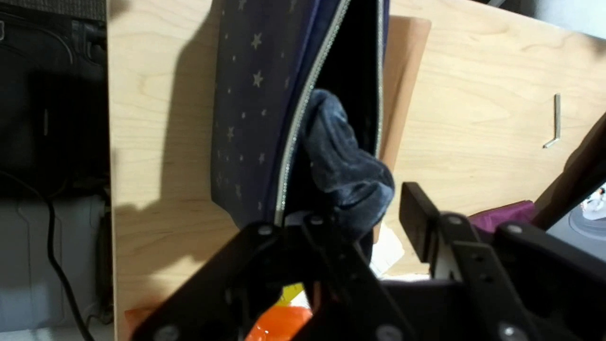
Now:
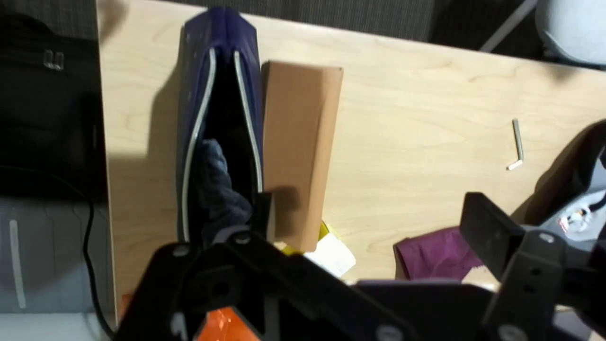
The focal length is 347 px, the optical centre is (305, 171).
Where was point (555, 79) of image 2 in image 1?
[595, 53]
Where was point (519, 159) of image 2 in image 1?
[555, 137]
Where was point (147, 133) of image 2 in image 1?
[168, 101]
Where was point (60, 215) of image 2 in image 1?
[2, 218]
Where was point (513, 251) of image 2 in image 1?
on the gripper
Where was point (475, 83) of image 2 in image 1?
[526, 52]
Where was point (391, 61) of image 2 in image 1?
[451, 22]
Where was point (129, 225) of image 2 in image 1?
[139, 223]
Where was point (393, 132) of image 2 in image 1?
[444, 106]
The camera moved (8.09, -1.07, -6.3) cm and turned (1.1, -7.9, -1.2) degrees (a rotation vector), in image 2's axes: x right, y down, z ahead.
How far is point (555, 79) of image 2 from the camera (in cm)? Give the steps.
Same point in image 1: (595, 53)
Lens distortion: small
Corrected for the turn = (595, 53) rotated by (-1.1, 7.9, 1.2) degrees = (688, 52)
Shift in x = 688 - 555 = 133 px
Pixels from centre = 688 - 305 = 383 px
Depth = (focal length * move right - pixels from centre * move ahead) / shift = (347 * 8.09 - 383 * (-6.3)) / 133 = (2807.23 - (-2412.9)) / 133 = 5220.13 / 133 = 39.2 cm
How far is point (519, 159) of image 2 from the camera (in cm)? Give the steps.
Same point in image 1: (555, 137)
Lens distortion: small
Corrected for the turn = (555, 137) rotated by (-1.1, 7.9, 1.2) degrees = (636, 146)
Shift in x = 636 - 519 = 117 px
Pixels from centre = 636 - 305 = 331 px
Depth = (focal length * move right - pixels from centre * move ahead) / shift = (347 * 8.09 - 331 * (-6.3)) / 117 = (2807.23 - (-2085.3)) / 117 = 4892.53 / 117 = 41.8 cm
